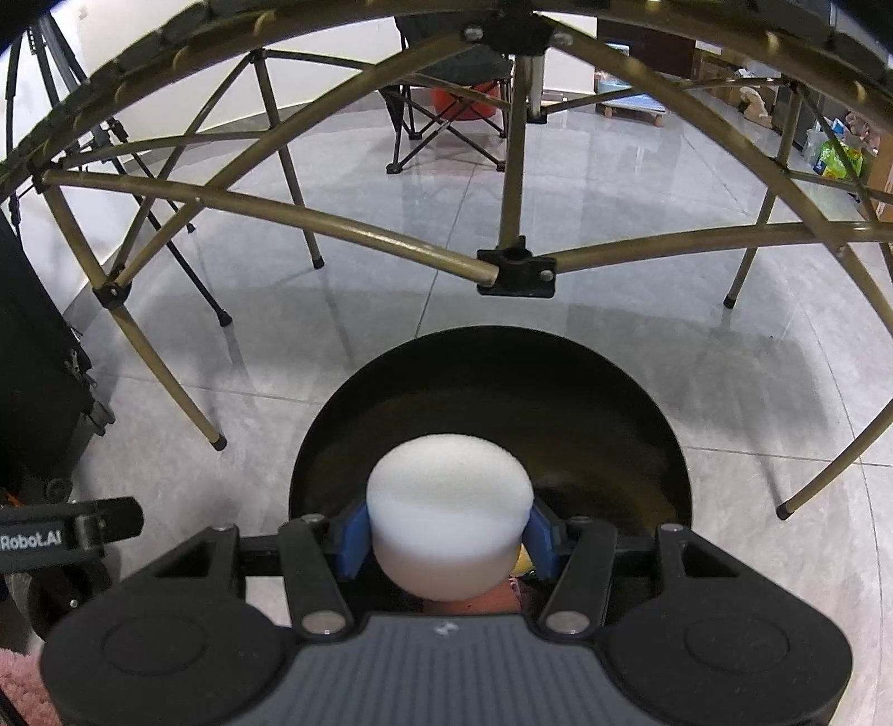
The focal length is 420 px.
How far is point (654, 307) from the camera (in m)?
0.661
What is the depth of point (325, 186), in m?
1.036
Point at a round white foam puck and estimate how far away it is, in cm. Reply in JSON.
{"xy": [447, 500], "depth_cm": 11.2}
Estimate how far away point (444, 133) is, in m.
1.230
